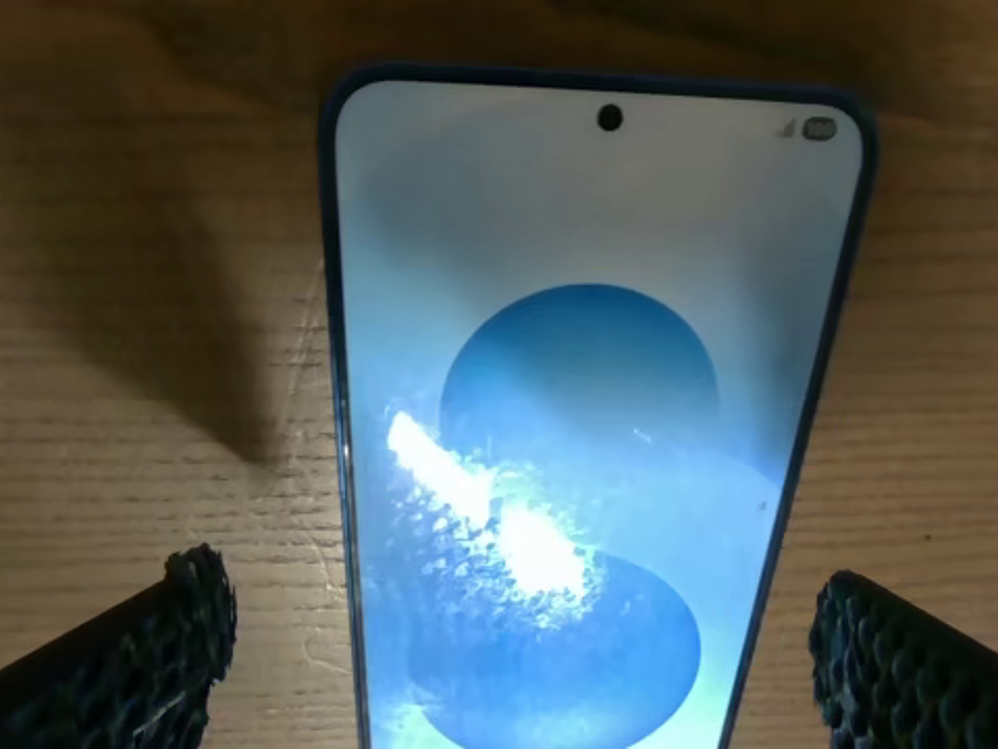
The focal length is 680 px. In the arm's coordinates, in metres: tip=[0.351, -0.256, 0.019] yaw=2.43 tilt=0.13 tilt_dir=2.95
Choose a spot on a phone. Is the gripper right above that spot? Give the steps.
Phone: pixel (579, 417)
Spot straight below the gripper: (502, 528)
Error right in the picture ~ 0.011 m
Error up in the picture ~ 0.020 m
Picture right, in the arm's axes = (cos(yaw), sin(yaw)) = (cos(2.43), sin(2.43)) = (-0.757, 0.653)
Picture up, in the arm's axes = (-sin(yaw), cos(yaw)) = (-0.653, -0.757)
Move = error right * picture right + error up * picture up = 0.011 * (-0.757, 0.653) + 0.020 * (-0.653, -0.757) = (-0.021, -0.008) m
Goal = tip + move = (0.351, -0.256) + (-0.021, -0.008) = (0.330, -0.264) m
Length of the move = sqrt((-0.021)**2 + (-0.008)**2) = 0.022 m
Lined up (within 0.02 m)? 0.022 >= 0.02, so no
